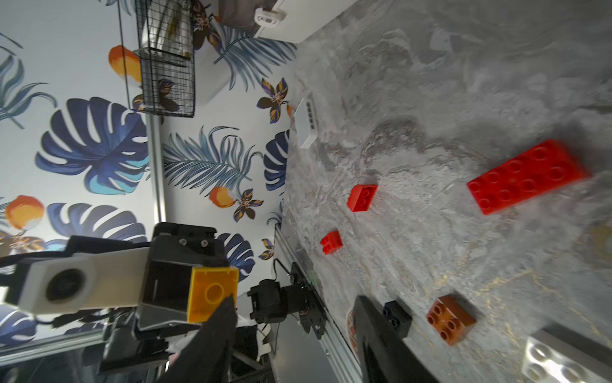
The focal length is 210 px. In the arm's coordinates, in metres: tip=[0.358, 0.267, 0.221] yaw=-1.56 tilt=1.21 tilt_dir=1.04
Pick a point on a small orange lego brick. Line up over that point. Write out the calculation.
Small orange lego brick: at (449, 318)
Where the gripper would land: (531, 258)
Offset right in the image ~ -0.057 m
Offset up in the image ~ -0.070 m
Image right, in the arm's axes = (cos(yaw), sin(yaw)) = (cos(-1.56), sin(-1.56)) = (0.011, -1.000)
Image up, in the arm's axes = (-sin(yaw), cos(yaw)) = (1.000, 0.011)
Move = offset right * image right + offset up * image up = -0.057 * (0.011, -1.000) + (-0.070) * (1.000, 0.011) = (-0.071, 0.056) m
Target = tip + move = (0.358, 0.267) + (-0.071, 0.056) = (0.287, 0.323) m
Distance to move = sqrt((-0.071)**2 + 0.056**2) = 0.090 m
Lined up to begin with (within 0.02 m)? 0.090 >= 0.02, so no
